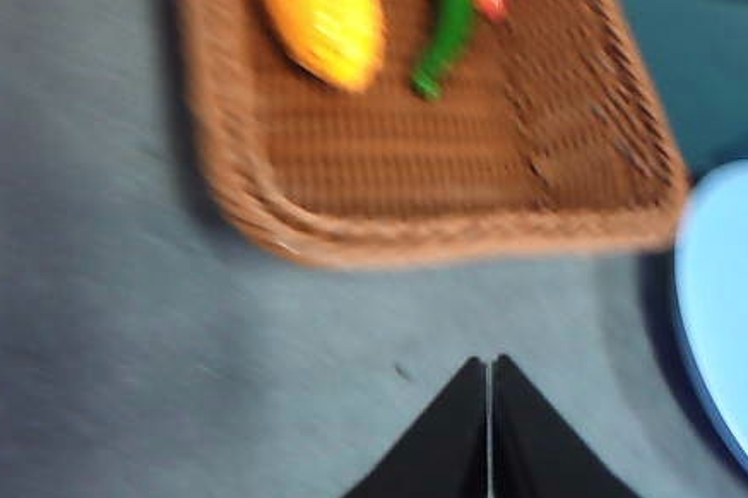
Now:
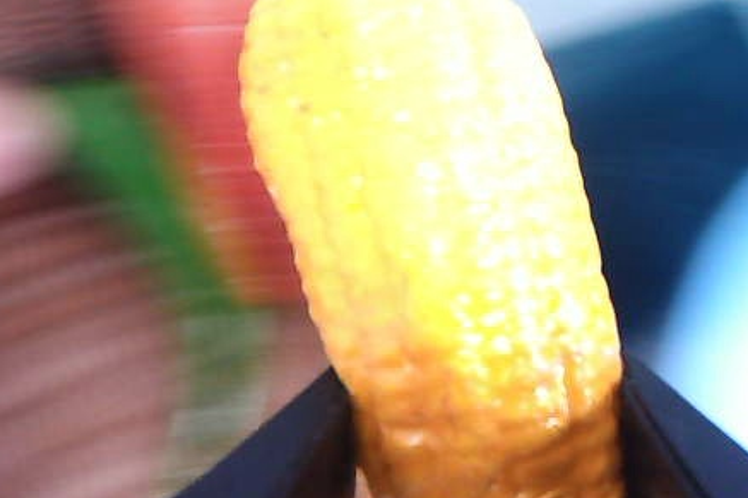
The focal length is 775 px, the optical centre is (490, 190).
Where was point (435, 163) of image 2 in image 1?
out of view
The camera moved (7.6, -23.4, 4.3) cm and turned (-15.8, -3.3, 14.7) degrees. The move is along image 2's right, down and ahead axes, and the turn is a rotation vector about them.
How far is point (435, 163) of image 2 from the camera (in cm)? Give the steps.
In image 1: out of view, so can't triangulate
Depth by eye: about 9.0 cm
